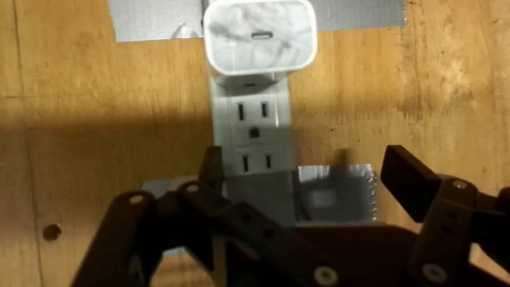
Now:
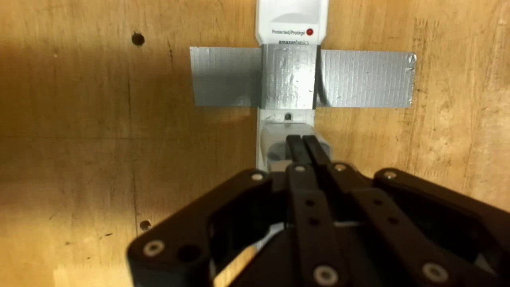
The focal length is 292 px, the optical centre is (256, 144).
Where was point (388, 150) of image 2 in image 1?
[390, 85]
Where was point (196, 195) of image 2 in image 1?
[129, 176]
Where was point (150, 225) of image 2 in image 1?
[60, 232]
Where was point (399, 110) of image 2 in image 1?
[392, 30]
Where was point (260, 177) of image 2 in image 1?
on the gripper
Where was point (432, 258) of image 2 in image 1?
on the gripper
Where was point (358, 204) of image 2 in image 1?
on the gripper
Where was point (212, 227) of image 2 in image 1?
on the gripper
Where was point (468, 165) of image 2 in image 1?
[495, 96]
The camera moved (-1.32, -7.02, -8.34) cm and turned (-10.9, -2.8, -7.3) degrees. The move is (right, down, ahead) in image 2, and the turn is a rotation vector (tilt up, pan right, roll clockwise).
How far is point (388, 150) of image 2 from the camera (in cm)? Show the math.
Same point in image 1: (390, 85)
Lens distortion: small
With the camera's turn undone = (390, 85) rotated by (10.9, 2.8, 7.3) degrees = (426, 42)
Disparity in y = 42 - 150 = -108 px
Pixels from centre = 42 - 144 = -102 px
Depth = (focal length * move down - pixels from centre * move ahead) / disparity = (292 * (-7.02) - (-102) * (-8.34)) / (-108) = (-2049.84 - 850.68) / (-108) = -2900.52 / (-108) = 26.9 cm
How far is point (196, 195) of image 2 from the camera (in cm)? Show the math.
Same point in image 1: (129, 176)
Lens distortion: small
With the camera's turn undone = (129, 176) rotated by (10.9, 2.8, 7.3) degrees = (146, 105)
Disparity in y = 105 - 195 = -90 px
Pixels from centre = 105 - 144 = -39 px
Depth = (focal length * move down - pixels from centre * move ahead) / disparity = (292 * (-7.02) - (-39) * (-8.34)) / (-90) = (-2049.84 - 325.26) / (-90) = -2375.1 / (-90) = 26.4 cm
